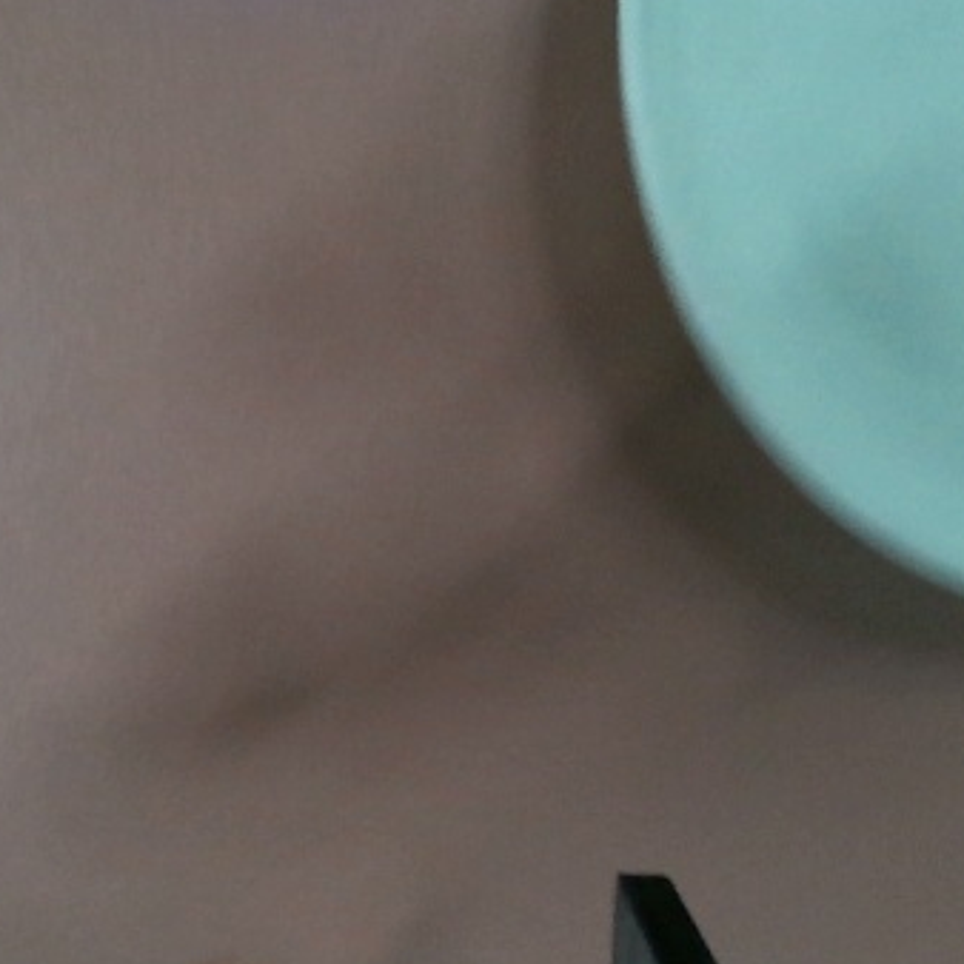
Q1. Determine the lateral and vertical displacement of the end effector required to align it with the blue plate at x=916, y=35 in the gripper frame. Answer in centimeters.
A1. Right: 10.4 cm, up: 13.5 cm.

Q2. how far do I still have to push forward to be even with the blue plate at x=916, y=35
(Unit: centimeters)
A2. Approx. 3.8 cm.

